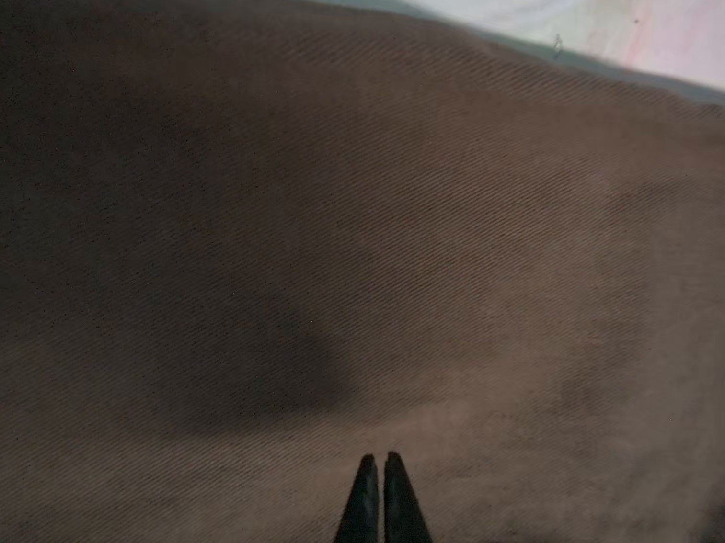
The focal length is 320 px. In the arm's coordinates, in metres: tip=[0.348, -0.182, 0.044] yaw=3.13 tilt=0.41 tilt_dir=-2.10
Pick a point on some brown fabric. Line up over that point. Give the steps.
Brown fabric: at (379, 242)
Going straight down, the gripper lands at: (361, 415)
Gap right in the image ≈ 0.007 m
Gap up in the image ≈ 0.060 m
Image right, in the arm's axes = (cos(yaw), sin(yaw)) = (cos(3.13), sin(3.13)) = (-1.000, 0.012)
Image up, in the arm's axes = (-sin(yaw), cos(yaw)) = (-0.012, -1.000)
Move = gap right · image right + gap up · image up = 0.007 · (-1.000, 0.012) + 0.060 · (-0.012, -1.000) = (-0.008, -0.060) m
Goal = tip + move = (0.348, -0.182) + (-0.008, -0.060) = (0.340, -0.242) m
Distance to move = √((-0.008)² + (-0.060)²) = 0.061 m
Already lined up (within 0.02 m)? 0.061 ≥ 0.02, so no
